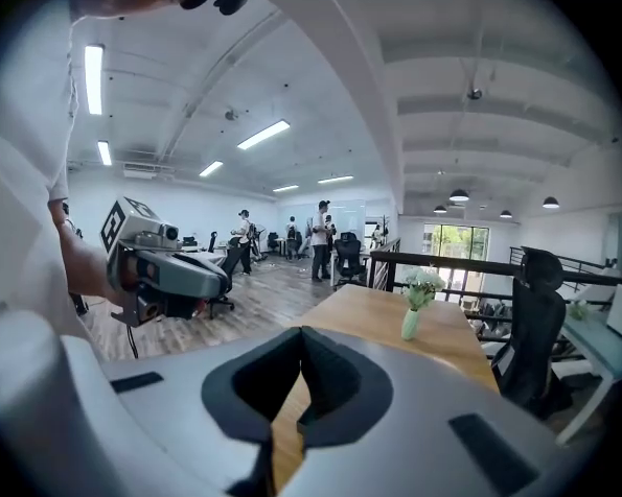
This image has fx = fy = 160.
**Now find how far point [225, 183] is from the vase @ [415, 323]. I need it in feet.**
20

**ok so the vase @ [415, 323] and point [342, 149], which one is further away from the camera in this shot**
point [342, 149]

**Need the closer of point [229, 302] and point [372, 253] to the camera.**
point [372, 253]

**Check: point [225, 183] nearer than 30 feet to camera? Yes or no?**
yes

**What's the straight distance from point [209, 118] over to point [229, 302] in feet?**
12

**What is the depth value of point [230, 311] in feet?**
7

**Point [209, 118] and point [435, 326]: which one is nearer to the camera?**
point [435, 326]

